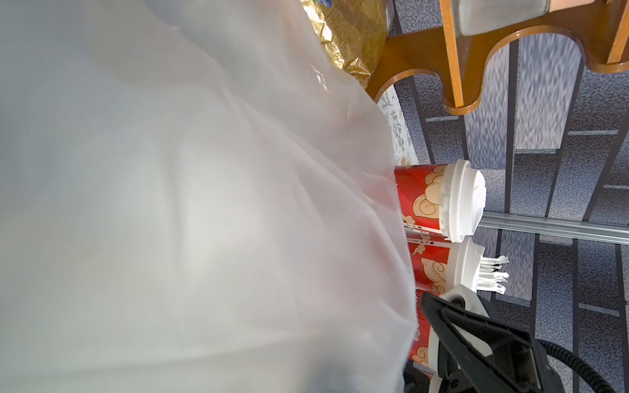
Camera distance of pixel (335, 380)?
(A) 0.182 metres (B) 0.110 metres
A
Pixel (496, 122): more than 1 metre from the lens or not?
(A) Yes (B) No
B
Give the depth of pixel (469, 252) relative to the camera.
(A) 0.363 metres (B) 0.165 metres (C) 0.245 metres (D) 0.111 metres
A
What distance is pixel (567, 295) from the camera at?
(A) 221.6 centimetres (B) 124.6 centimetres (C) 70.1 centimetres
C
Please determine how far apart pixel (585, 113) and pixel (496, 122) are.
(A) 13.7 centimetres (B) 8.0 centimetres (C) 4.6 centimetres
A
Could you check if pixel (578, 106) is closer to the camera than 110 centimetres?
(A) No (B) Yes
B
